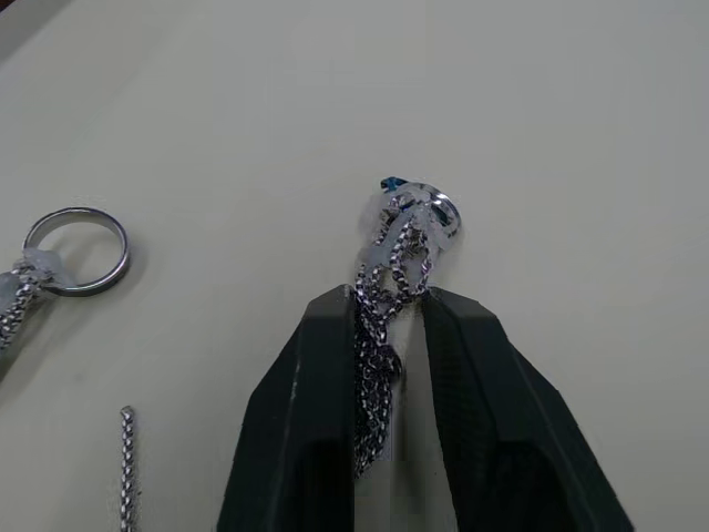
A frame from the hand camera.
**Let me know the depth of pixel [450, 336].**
Maybe 79 millimetres.

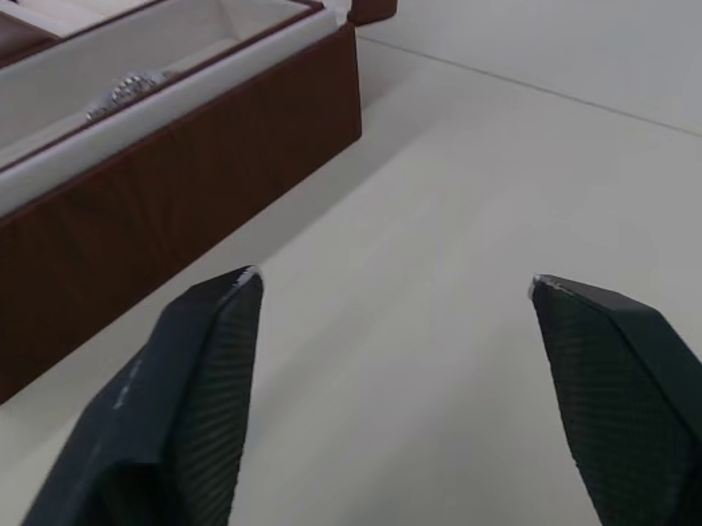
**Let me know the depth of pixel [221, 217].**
Maybe 190 millimetres.

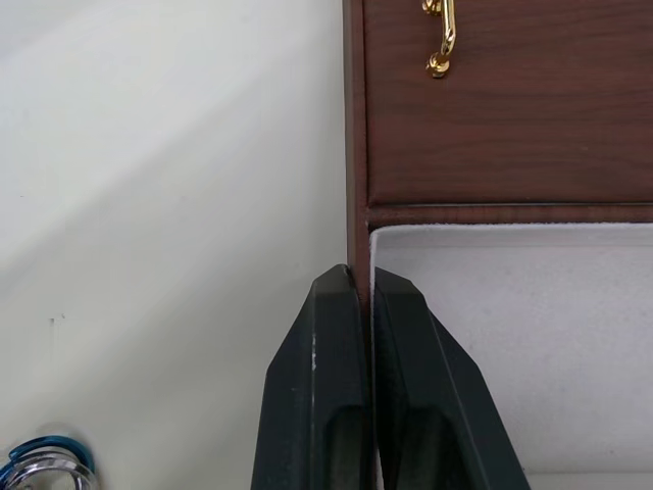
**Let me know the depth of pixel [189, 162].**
Maybe 115 millimetres.

